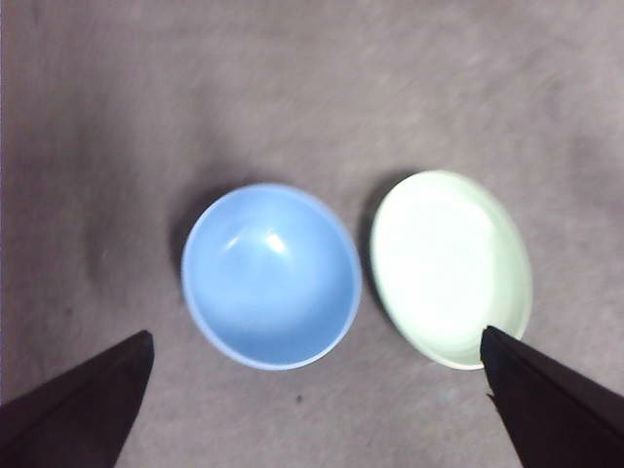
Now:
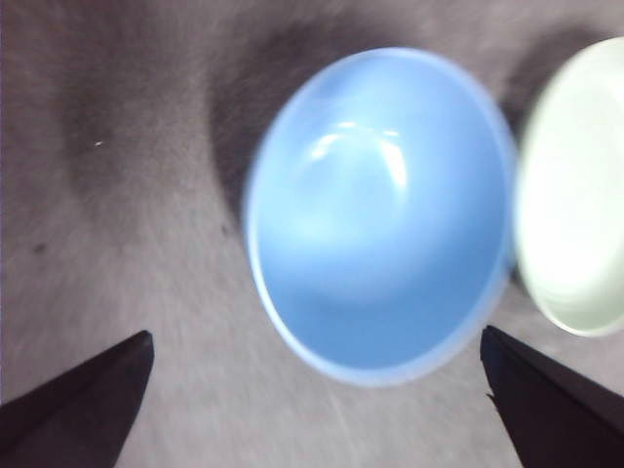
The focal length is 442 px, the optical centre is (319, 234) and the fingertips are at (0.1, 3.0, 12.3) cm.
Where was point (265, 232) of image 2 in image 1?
[201, 295]
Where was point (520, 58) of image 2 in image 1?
[368, 193]
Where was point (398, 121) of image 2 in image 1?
[278, 227]
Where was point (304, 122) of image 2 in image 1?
[219, 228]
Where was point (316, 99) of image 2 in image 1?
[222, 214]
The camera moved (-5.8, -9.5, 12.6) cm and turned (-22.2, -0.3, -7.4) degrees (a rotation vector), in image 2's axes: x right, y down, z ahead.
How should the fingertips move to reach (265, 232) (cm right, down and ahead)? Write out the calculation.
Same point in image 1: (201, 295)
Lens distortion: small
Without the rotation = (201, 295) rotated by (22.2, 0.3, 7.4) degrees = (204, 105)
Parallax in y = 105 - 232 = -127 px
Pixels from centre = 105 - 234 = -129 px
Depth = (focal length * move down - pixels from centre * move ahead) / parallax = (442 * (-9.5) - (-129) * 12.6) / (-127) = (-4199 - (-1625.4)) / (-127) = -2573.6 / (-127) = 20.3 cm
Right of the camera = (x - centre x) * depth / focal length = (265 - 319) * 20.3 / 442 = -2.5 cm
Down from the camera = (y - centre y) * depth / focal length = (232 - 234) * 20.3 / 442 = -0.1 cm
Offset = (right, down, depth) - fingertips = (-2.5, -0.1, 20.3) - (0.1, 3.0, 12.3) = (-2.6, -3.1, 8.0) cm
Between the fingers? no
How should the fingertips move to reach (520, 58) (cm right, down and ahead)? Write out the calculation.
Same point in image 1: (368, 193)
Lens distortion: small
Without the rotation = (368, 193) rotated by (22.2, 0.3, 7.4) degrees = (394, 13)
Parallax in x = 394 - 520 = -126 px
Pixels from centre = 394 - 319 = 75 px
Depth = (focal length * move right - pixels from centre * move ahead) / parallax = (442 * (-5.8) - 75 * 12.6) / (-126) = (-2563.6 - 945) / (-126) = -3508.6 / (-126) = 27.8 cm
Right of the camera: about 12.5 cm
Down from the camera: about -11.0 cm
Offset = (right, down, depth) - fingertips = (12.5, -11.0, 27.8) - (0.1, 3.0, 12.3) = (12.4, -14.0, 15.5) cm
Between the fingers? no
